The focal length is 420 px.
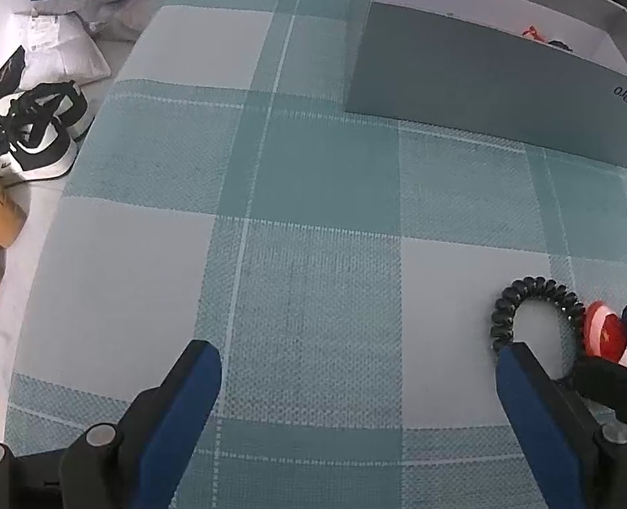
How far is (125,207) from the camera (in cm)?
15.7

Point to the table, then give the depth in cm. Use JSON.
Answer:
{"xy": [289, 220], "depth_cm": 16.3}

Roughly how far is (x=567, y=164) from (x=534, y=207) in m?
0.045

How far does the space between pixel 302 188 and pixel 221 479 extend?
0.114 m

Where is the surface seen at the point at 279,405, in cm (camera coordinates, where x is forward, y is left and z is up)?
(13.2, 1.2, -5.0)

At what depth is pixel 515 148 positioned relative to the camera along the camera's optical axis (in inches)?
7.62

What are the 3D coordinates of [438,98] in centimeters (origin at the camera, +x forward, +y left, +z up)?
(17.7, -5.6, 7.1)

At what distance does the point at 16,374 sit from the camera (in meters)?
0.123

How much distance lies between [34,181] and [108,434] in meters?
0.750

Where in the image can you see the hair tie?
[514,306]

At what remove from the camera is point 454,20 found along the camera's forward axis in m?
0.138

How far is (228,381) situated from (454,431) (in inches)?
3.12

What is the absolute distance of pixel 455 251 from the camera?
16.4 cm

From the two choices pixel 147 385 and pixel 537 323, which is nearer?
pixel 147 385

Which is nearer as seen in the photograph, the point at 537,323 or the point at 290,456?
the point at 290,456

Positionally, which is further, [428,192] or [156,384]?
[428,192]

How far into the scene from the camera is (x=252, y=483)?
0.393ft

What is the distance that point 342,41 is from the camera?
216 mm

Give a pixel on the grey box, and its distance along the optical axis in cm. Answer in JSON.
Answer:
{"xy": [494, 83], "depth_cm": 16.3}

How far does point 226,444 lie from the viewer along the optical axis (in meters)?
0.125
